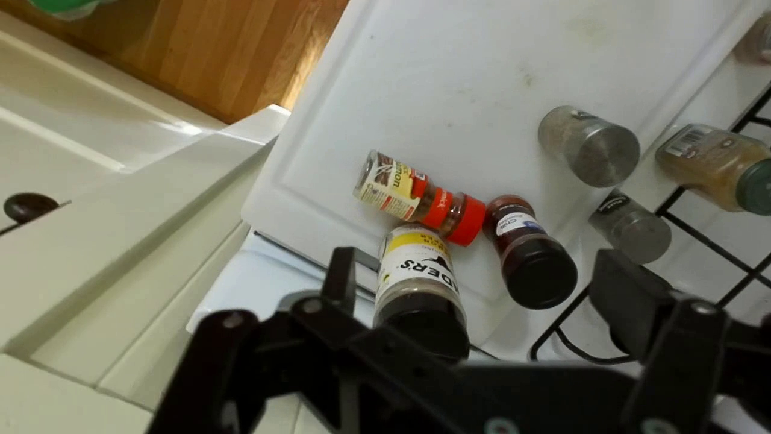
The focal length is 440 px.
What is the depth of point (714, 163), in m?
0.359
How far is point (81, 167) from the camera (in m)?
0.740
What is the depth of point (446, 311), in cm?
29.1
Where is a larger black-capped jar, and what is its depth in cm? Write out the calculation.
Pixel: (419, 270)
Endpoints: (375, 302), (458, 288)
Size in the image = √((458 − 375)² + (302 − 288)²) = 84 px
Actual size ≈ 6.2 cm
Distance from the camera = focal length × actual size ÷ size in the image = 440 × 6.2 ÷ 84 = 32.5 cm
